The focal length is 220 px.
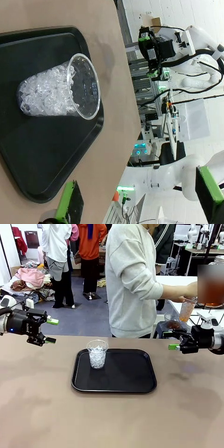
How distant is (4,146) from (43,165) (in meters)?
0.089

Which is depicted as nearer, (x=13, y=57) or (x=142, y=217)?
(x=13, y=57)

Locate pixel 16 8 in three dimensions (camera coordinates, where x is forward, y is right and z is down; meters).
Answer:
(0.312, -0.166, -0.173)

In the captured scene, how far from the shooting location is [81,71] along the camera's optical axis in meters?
0.319

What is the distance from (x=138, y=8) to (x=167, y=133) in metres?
2.614

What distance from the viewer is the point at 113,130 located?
2.189 feet

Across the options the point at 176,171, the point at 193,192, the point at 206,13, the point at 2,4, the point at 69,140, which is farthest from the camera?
the point at 206,13

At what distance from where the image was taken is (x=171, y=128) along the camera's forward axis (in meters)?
2.502

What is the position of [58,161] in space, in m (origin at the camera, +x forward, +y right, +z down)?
(0.391, -0.102, 0.092)

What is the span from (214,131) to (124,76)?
3821 millimetres

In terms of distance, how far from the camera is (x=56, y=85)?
10.75 inches

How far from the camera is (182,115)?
2.565m

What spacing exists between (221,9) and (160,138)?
2661 millimetres

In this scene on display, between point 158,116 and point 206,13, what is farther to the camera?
point 206,13

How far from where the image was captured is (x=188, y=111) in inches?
100.95

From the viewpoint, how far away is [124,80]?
0.831 m

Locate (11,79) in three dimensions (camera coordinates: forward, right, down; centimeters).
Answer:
(30.3, -15.4, -5.0)

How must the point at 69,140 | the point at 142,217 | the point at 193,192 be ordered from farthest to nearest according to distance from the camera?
the point at 142,217 → the point at 193,192 → the point at 69,140

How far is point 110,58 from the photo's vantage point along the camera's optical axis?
0.705 metres

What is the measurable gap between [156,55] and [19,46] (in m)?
0.397

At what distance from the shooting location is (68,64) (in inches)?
10.65

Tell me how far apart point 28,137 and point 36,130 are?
0.079ft

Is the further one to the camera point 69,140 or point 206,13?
point 206,13
